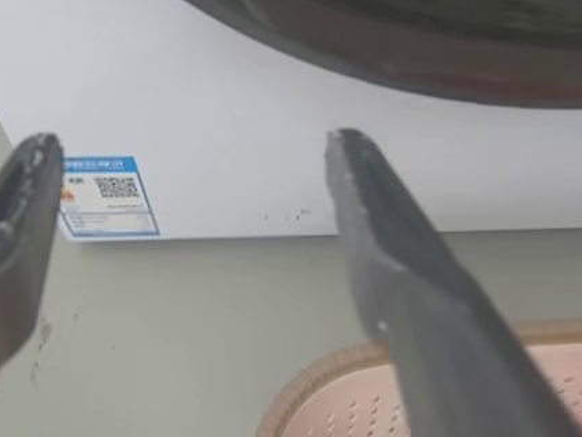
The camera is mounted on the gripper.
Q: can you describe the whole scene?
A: two dark grey gripper fingers reach in over a white panel that has a blue-and-white sticker at its lower left and a dark, glossy curved shape at the upper right. below the panel is a plain greyish surface with a few marks on it. at the bottom right is part of a pink container with small holes and a tan rim.
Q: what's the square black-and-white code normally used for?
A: scanning with a phone to get information
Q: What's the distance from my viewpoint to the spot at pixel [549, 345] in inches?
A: 14.2 inches
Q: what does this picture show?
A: a close view of a white panel with a blue-and-white sticker and a dark curved part, with two grey gripper fingers in front and a pink container with holes below.
